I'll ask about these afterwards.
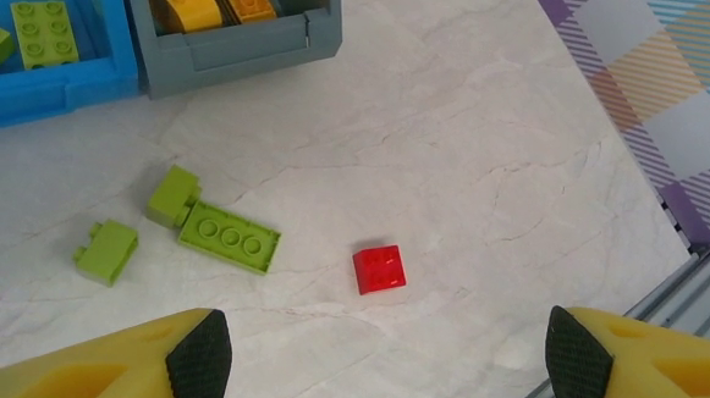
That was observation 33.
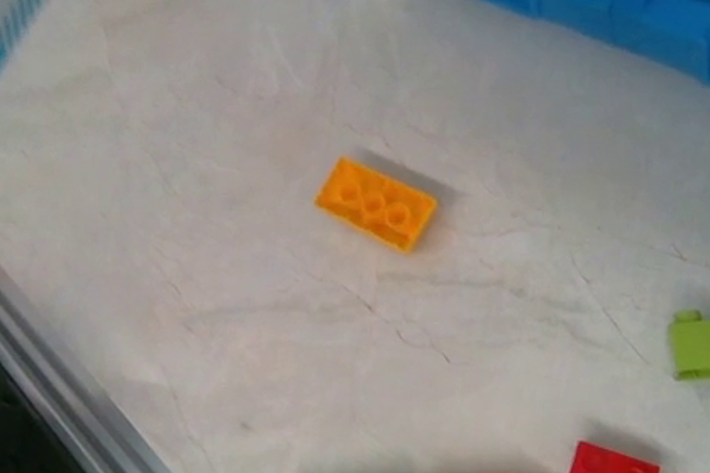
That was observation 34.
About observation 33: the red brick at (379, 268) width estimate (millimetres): 36
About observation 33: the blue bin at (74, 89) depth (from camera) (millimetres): 288
